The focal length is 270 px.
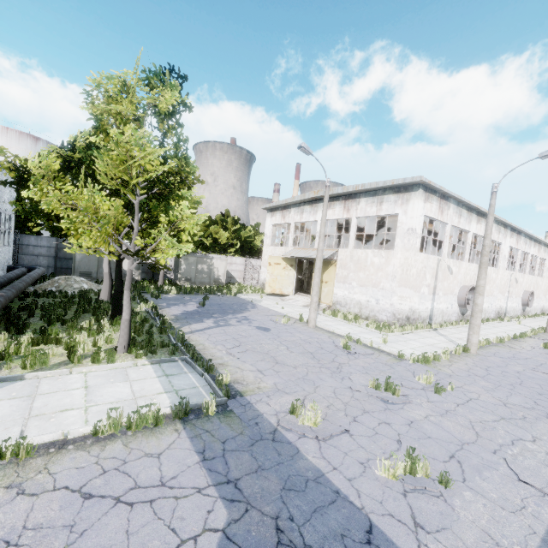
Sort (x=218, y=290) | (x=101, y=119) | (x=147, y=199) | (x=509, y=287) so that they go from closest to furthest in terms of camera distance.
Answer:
1. (x=101, y=119)
2. (x=147, y=199)
3. (x=218, y=290)
4. (x=509, y=287)

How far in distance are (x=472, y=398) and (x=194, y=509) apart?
9100 mm

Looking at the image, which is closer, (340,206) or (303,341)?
(303,341)

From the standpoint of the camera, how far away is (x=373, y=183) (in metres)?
20.4

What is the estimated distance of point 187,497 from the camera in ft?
13.9

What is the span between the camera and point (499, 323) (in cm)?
2723

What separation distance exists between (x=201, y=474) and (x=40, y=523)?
7.03 feet

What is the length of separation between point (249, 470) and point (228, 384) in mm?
3358

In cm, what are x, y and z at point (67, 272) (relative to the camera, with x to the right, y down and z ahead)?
(-1999, -12, 2648)

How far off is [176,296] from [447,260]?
21714 mm

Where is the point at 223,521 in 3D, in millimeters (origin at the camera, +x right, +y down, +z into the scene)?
(-728, 3541, 3914)

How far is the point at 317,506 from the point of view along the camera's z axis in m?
4.33

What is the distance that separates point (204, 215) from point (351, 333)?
11.4 metres

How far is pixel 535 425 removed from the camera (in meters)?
7.66

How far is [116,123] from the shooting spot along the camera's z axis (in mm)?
8641

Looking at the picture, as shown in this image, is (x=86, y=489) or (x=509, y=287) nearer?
(x=86, y=489)

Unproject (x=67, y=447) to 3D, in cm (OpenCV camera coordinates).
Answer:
(-377, 316, 500)

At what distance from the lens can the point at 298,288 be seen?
3703 cm

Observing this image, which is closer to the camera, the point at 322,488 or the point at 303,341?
the point at 322,488

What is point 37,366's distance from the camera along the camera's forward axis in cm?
788

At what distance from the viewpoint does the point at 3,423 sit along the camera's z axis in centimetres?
541

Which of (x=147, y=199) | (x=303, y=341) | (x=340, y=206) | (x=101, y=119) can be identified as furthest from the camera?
(x=340, y=206)

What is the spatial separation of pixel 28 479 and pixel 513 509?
26.1 ft
